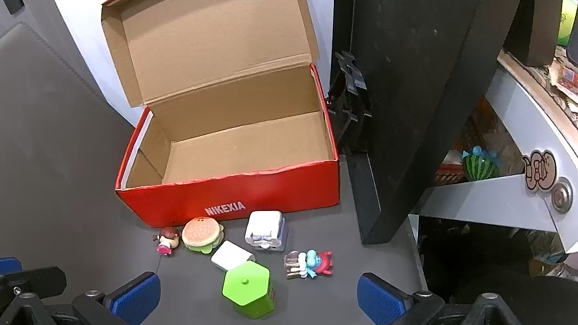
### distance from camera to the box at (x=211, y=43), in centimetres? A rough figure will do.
43 cm.

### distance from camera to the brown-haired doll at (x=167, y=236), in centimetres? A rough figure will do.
43 cm.

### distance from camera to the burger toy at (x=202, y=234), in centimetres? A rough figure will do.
41 cm.

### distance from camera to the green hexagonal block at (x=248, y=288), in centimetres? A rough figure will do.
32 cm.

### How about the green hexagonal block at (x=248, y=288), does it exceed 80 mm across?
No.

